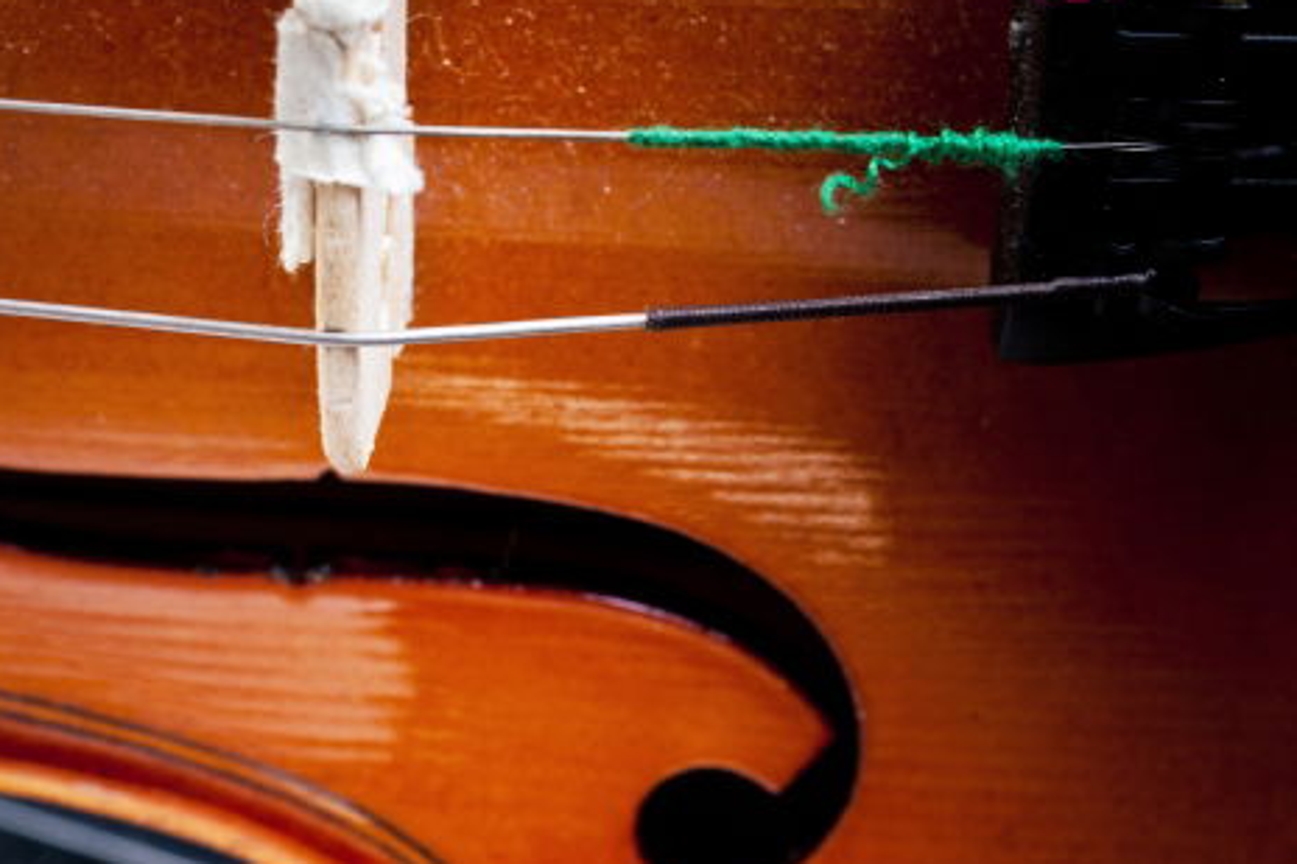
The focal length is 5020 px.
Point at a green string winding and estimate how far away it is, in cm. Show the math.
Pixel: (851, 144)
Edges: (627, 138), (1063, 149)
Size in the image = sqrt((1063 - 627)**2 + (149 - 138)**2) = 436 px
Real size ~ 2.4 cm
Distance = focal length * real size / size in the image = 5020 * 2.4 / 436 = 27.6 cm
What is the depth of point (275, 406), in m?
0.299
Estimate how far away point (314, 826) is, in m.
0.307
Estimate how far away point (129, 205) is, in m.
0.298
